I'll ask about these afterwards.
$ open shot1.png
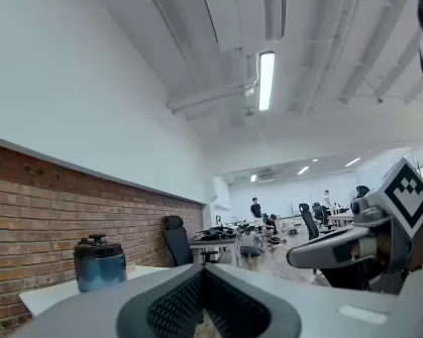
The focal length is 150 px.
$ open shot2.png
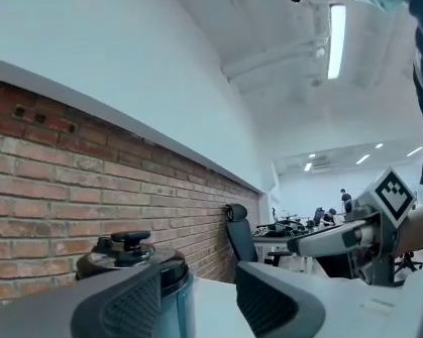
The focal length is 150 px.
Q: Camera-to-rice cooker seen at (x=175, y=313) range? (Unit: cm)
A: The camera is 19cm from the rice cooker seen at (x=175, y=313).
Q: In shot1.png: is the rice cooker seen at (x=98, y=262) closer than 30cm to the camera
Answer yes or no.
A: No.
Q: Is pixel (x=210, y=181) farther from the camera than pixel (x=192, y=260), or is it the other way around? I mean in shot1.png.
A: That's pixel (x=210, y=181).
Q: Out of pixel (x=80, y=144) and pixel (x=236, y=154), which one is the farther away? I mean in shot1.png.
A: Pixel (x=236, y=154) sits farther back.
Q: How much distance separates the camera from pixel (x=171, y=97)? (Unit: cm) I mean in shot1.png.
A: It's roughly 241cm from the lens.
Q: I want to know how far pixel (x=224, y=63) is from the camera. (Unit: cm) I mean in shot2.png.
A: Looks like 178cm.
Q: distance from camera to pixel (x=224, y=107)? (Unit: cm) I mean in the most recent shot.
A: Depth: 154cm.
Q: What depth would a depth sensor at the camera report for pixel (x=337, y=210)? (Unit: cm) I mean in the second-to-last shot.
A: I'd estimate 345cm.
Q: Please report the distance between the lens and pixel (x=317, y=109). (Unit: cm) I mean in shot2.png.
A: Maybe 281cm.
